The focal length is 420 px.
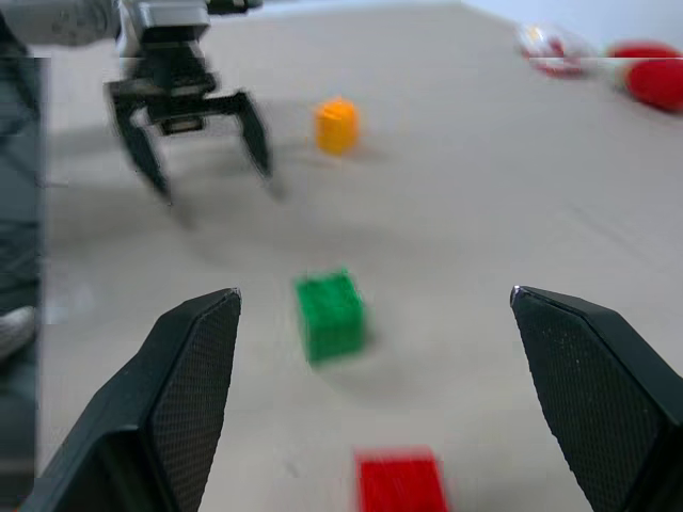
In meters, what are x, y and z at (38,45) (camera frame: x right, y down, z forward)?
(-0.228, -0.160, 0.320)

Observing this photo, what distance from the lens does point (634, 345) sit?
69 mm

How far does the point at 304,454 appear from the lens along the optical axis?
0.184 metres

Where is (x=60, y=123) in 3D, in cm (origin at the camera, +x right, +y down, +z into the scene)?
(-27.5, -13.1, 41.7)

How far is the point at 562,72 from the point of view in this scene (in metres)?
0.603

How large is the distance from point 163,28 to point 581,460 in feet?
0.967

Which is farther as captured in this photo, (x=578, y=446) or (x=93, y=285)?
(x=93, y=285)

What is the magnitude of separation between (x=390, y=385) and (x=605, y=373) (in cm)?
15.5

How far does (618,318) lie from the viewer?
0.075 metres

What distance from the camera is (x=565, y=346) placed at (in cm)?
7.9

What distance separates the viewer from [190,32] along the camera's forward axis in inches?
10.68

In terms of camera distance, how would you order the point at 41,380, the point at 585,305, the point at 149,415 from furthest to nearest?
the point at 41,380 > the point at 585,305 > the point at 149,415

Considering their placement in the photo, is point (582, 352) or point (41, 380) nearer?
point (582, 352)

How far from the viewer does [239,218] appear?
0.312m

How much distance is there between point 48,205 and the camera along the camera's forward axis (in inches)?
12.48

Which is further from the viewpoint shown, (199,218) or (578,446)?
(199,218)

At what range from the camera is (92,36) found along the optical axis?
327 millimetres

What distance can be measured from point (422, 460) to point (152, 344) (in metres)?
0.121

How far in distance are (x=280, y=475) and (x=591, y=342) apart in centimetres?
14.6

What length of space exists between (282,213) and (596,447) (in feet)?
0.886

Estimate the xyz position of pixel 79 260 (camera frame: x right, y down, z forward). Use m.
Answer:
(-0.170, 0.004, 0.277)

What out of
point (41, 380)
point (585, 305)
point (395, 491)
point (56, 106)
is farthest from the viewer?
point (56, 106)

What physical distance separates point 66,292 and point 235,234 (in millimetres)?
109
